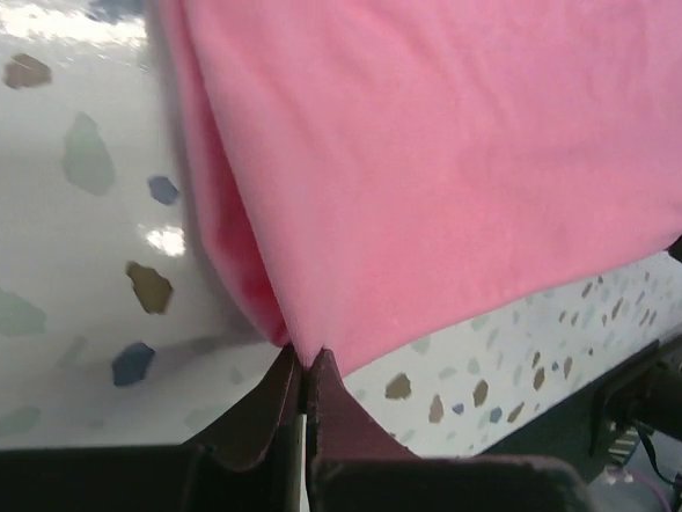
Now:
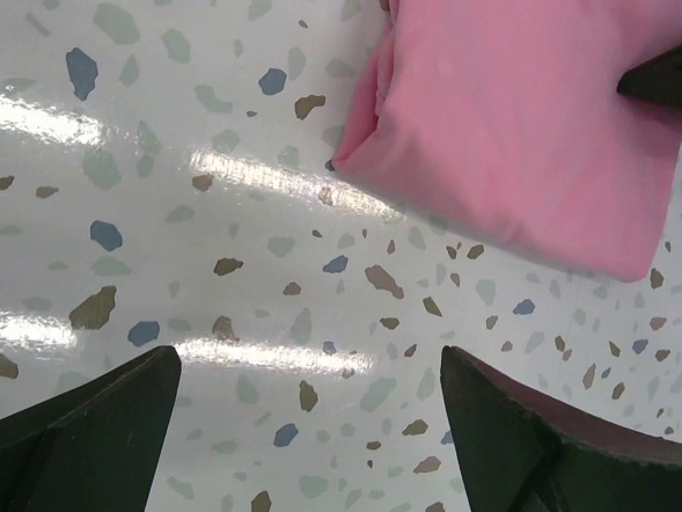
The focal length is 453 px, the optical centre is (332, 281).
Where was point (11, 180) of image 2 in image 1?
out of view
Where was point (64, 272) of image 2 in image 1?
out of view
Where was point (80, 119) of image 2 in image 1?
out of view
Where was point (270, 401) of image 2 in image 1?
[75, 317]
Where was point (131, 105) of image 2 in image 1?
out of view
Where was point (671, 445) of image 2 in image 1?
on the gripper
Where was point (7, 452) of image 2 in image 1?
on the gripper
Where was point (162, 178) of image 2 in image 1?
out of view
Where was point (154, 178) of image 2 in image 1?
out of view
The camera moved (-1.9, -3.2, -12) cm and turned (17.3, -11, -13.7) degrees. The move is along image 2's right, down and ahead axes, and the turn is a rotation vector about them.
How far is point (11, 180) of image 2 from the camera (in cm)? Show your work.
Match in image 1: out of view, so can't triangulate
Depth by eye ≈ 19.7 cm
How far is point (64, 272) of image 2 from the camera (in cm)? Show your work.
Match in image 1: out of view, so can't triangulate
Depth by eye ≈ 21.0 cm
